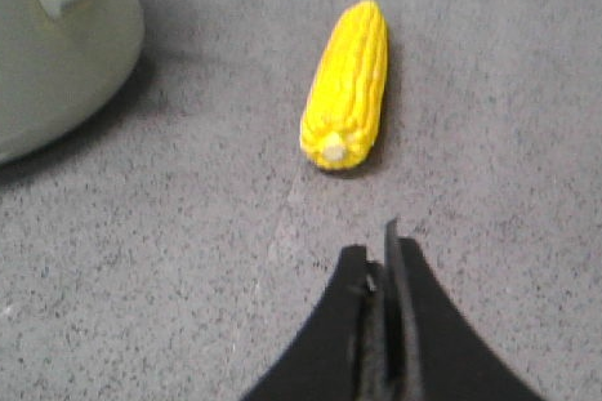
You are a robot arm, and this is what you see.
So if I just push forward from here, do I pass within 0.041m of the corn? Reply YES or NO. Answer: NO
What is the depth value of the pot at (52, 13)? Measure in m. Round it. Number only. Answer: 0.37
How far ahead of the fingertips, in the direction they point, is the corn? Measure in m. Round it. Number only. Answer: 0.26
